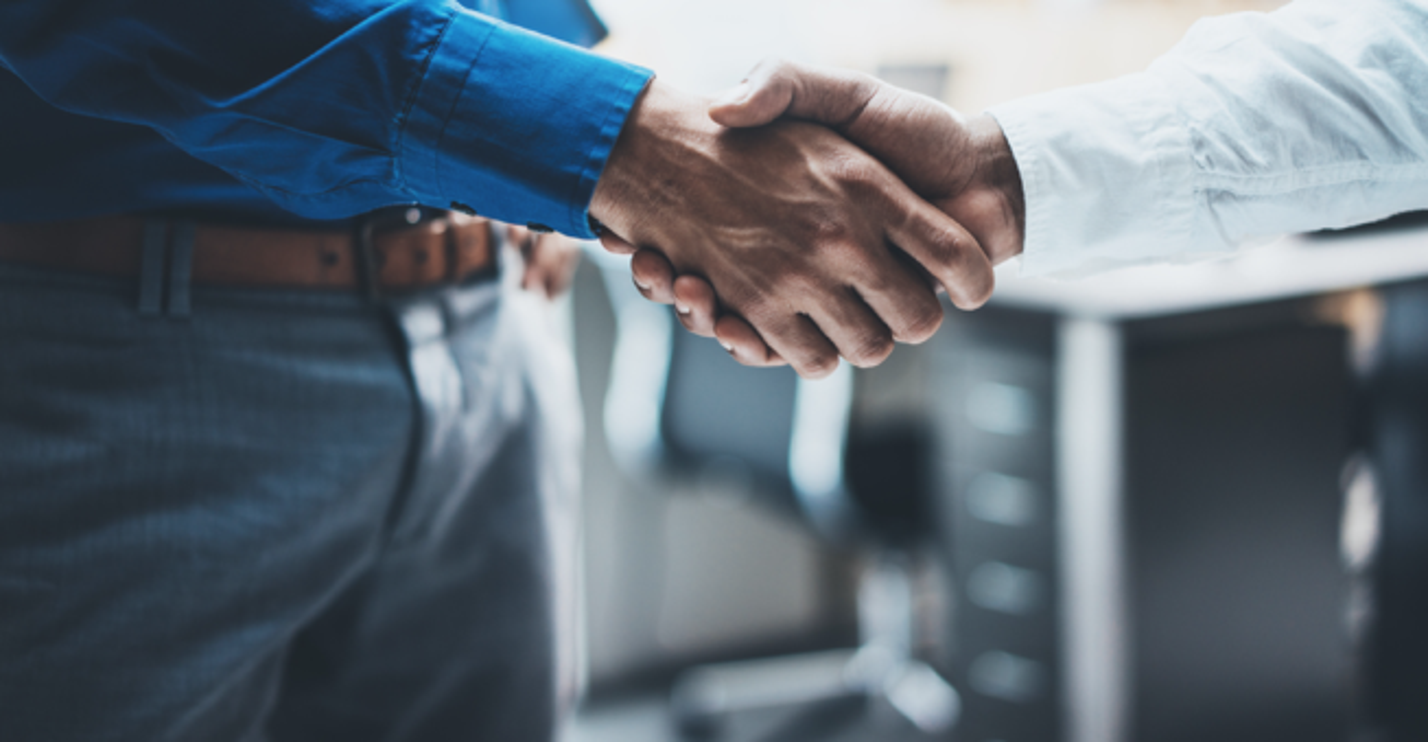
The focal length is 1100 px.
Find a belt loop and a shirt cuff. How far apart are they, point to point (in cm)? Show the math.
Belt loop: at (151, 270), depth ≈ 48.8 cm
Shirt cuff: at (1103, 176), depth ≈ 53.2 cm
Gap in the image plane ≈ 43.9 cm
Depth gap = 53.2 - 48.8 = 4.4 cm
Total distance = √(gap in the image plane² + depth gap²) = √(43.9² + 4.4²) = 44.1 cm
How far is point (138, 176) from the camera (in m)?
0.493
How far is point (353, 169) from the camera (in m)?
0.475
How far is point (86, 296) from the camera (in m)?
0.476
